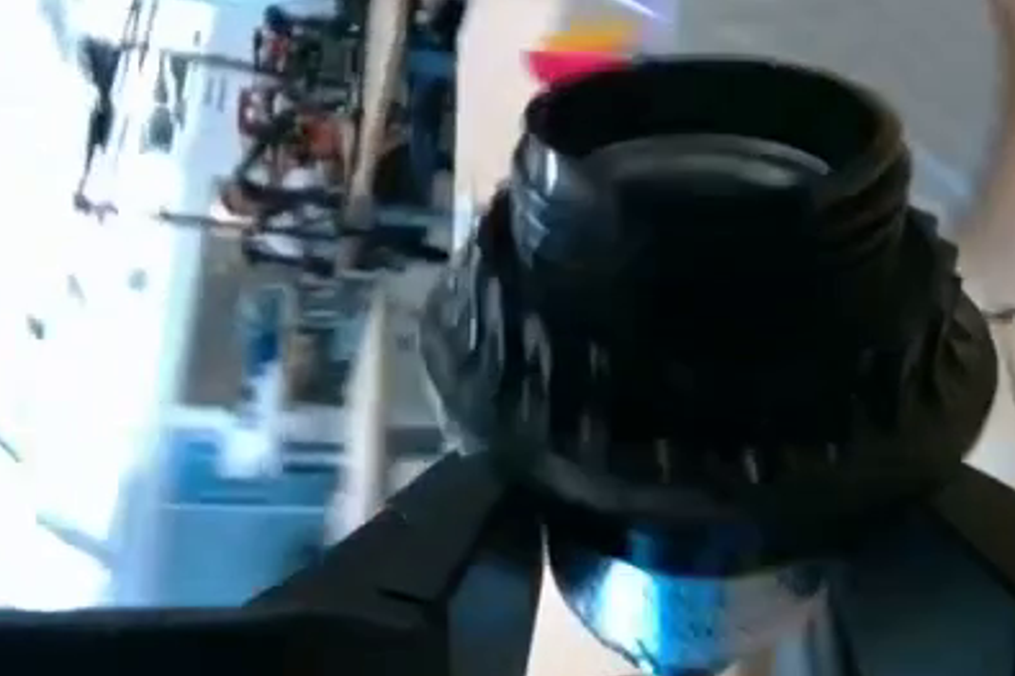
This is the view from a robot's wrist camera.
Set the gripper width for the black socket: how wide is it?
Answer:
approx. 0.050 m
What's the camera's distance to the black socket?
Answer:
approx. 0.070 m
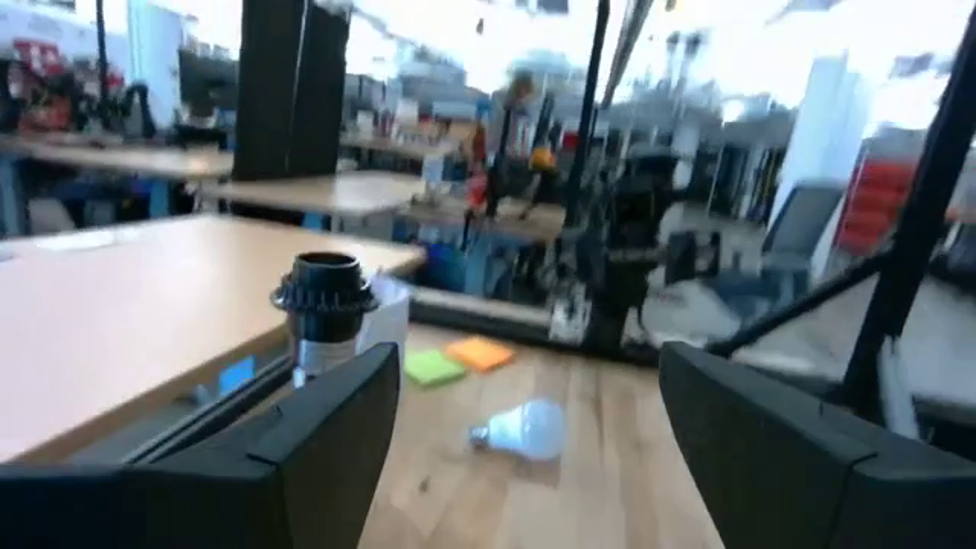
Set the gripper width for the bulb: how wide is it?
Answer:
approx. 0.049 m
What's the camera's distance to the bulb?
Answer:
approx. 0.498 m
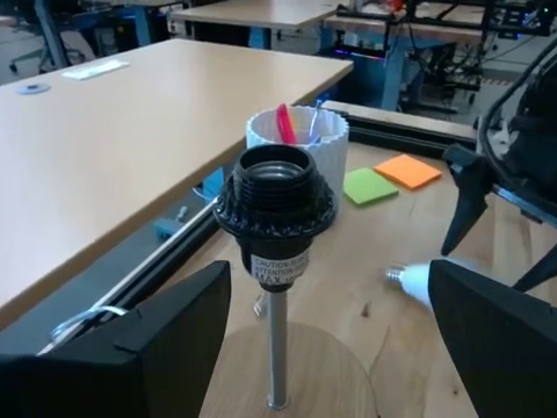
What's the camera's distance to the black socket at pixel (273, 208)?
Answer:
approx. 0.145 m
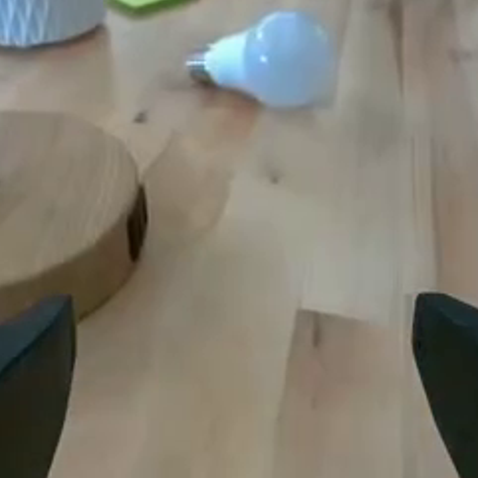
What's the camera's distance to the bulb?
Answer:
approx. 0.402 m
